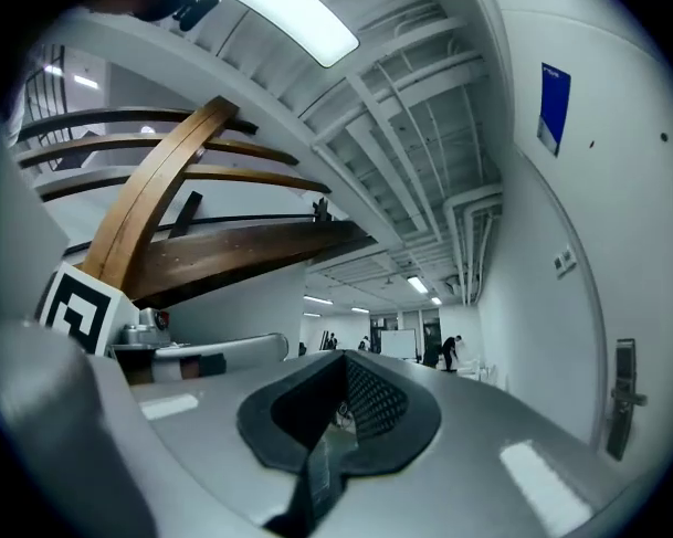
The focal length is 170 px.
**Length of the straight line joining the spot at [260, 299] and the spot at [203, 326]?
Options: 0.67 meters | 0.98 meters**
0.67 meters

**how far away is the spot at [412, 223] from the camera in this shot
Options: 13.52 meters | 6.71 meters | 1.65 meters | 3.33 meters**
1.65 meters

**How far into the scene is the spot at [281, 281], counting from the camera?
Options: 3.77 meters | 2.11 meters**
2.11 meters

